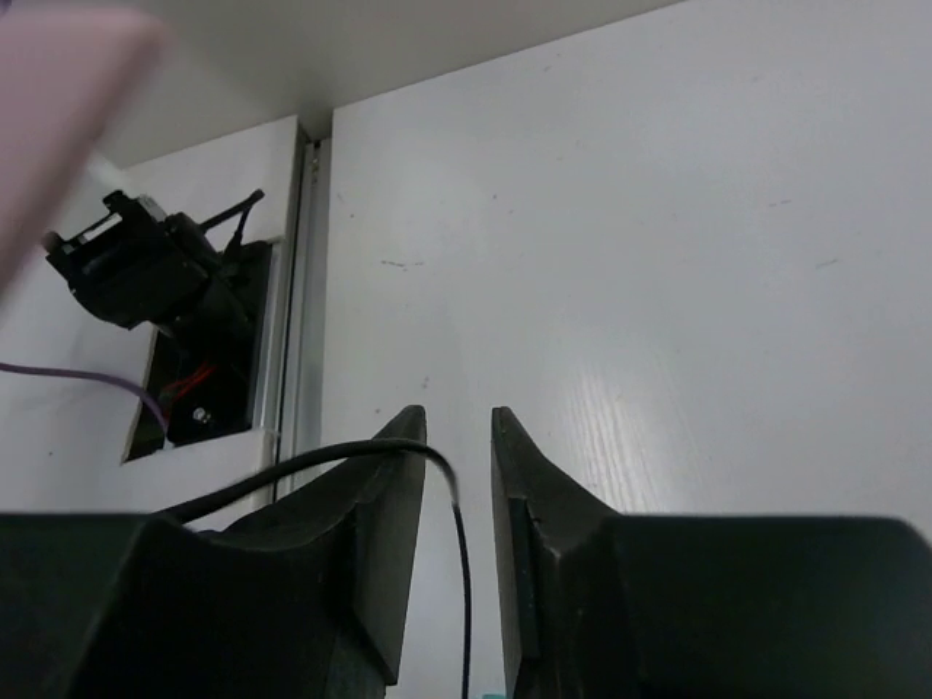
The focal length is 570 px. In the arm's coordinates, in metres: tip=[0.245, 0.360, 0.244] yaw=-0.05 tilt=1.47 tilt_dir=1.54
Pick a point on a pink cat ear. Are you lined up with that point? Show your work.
Pink cat ear: pixel (73, 64)
Going straight down, the gripper lands at: (550, 592)
Gap right in the image ~ -0.012 m
Gap up in the image ~ -0.014 m, after correcting for the viewing angle (in raw pixels, the point is above the landing spot)
Image right, in the arm's axes = (cos(yaw), sin(yaw)) = (cos(-0.05), sin(-0.05)) = (0.999, -0.050)
Image up, in the arm's axes = (-sin(yaw), cos(yaw)) = (0.050, 0.999)
Move = gap right * image right + gap up * image up = -0.012 * (0.999, -0.050) + (-0.014) * (0.050, 0.999) = (-0.013, -0.013) m
Goal = tip + move = (0.245, 0.360) + (-0.013, -0.013) = (0.232, 0.347) m
Distance to move = sqrt((-0.013)**2 + (-0.013)**2) = 0.018 m
Lined up (within 0.02 m)? 0.018 < 0.02, so yes
